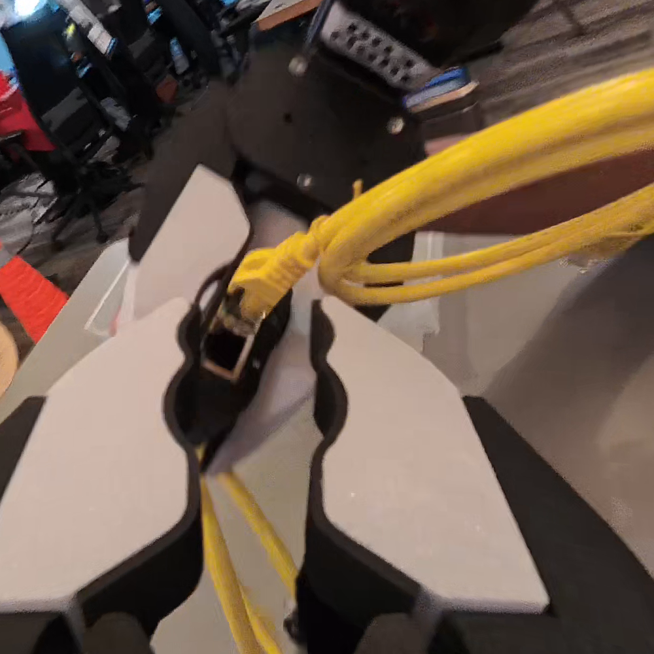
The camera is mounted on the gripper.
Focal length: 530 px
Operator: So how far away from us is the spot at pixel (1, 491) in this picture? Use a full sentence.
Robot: The spot at pixel (1, 491) is at a depth of 0.07 m.
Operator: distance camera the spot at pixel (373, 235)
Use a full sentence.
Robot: The camera is separated from the spot at pixel (373, 235) by 0.11 m.
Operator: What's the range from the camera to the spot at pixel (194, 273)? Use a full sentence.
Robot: The spot at pixel (194, 273) sits 0.17 m from the camera.
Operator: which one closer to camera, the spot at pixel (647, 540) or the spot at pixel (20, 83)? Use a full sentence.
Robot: Checking the spot at pixel (647, 540) against the spot at pixel (20, 83), the one with less depth is the spot at pixel (647, 540).
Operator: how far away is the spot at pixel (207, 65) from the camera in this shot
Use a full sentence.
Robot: From the lens, the spot at pixel (207, 65) is about 2.00 m away.
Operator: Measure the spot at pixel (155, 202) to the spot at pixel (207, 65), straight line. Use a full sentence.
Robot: The Euclidean distance from the spot at pixel (155, 202) to the spot at pixel (207, 65) measures 2.11 m.
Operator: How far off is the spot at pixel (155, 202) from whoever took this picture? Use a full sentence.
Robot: The distance from the camera to the spot at pixel (155, 202) comes out to 0.17 m.
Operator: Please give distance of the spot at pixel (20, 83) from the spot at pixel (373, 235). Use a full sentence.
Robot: Measured point to point, the spot at pixel (20, 83) and the spot at pixel (373, 235) are 2.81 m apart.
